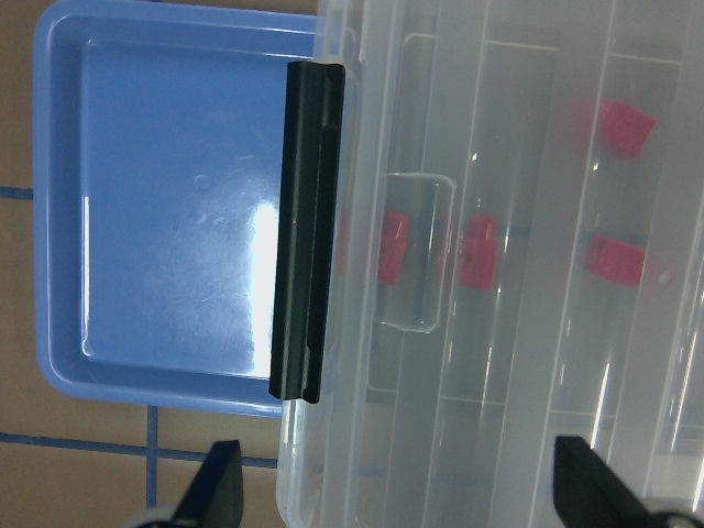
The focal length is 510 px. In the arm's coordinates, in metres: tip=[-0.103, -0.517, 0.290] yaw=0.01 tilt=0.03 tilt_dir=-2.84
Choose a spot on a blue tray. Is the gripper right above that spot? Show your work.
Blue tray: at (160, 96)
Where the gripper would land: (382, 292)
Gap right in the image ~ -0.182 m
Gap up in the image ~ 0.169 m
Image right, in the arm's axes = (cos(yaw), sin(yaw)) = (cos(0.01), sin(0.01)) = (1.000, 0.010)
Image up, in the arm's axes = (-sin(yaw), cos(yaw)) = (-0.010, 1.000)
Move = gap right * image right + gap up * image up = -0.182 * (1.000, 0.010) + 0.169 * (-0.010, 1.000) = (-0.184, 0.167) m
New position = tip + move = (-0.103, -0.517) + (-0.184, 0.167) = (-0.287, -0.350) m
Distance to move = sqrt((-0.184)**2 + 0.167**2) = 0.248 m
Lined up (within 0.02 m)? 0.248 >= 0.02, so no
